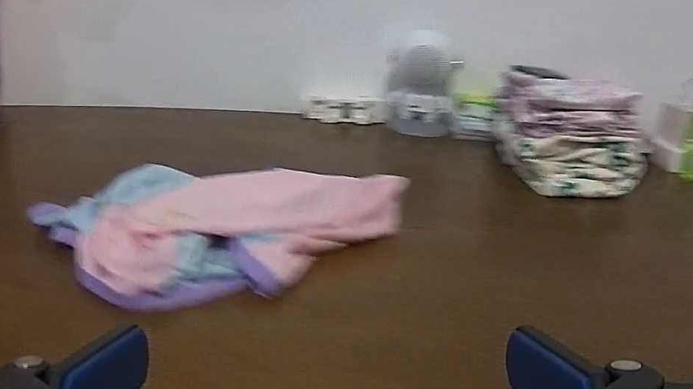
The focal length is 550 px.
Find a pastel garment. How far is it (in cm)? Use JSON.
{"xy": [199, 240], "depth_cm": 34.8}
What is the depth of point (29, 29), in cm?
72.0
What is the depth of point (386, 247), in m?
0.41
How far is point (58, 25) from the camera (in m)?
0.72
